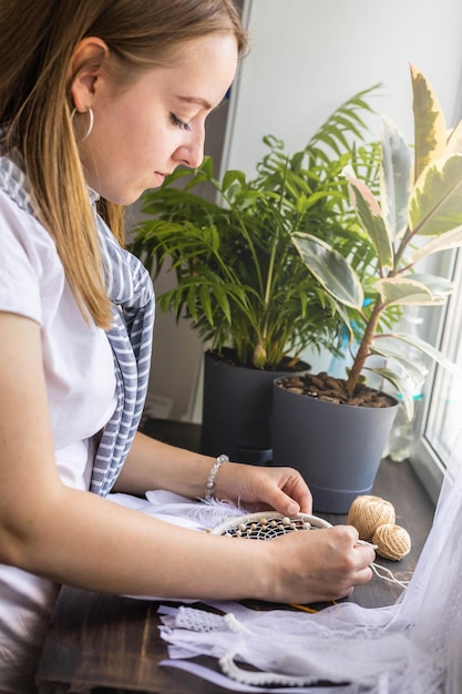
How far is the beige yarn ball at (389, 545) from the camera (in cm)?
111.8
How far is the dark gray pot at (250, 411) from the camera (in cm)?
150.4
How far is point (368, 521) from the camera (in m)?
1.159
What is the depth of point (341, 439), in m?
1.312
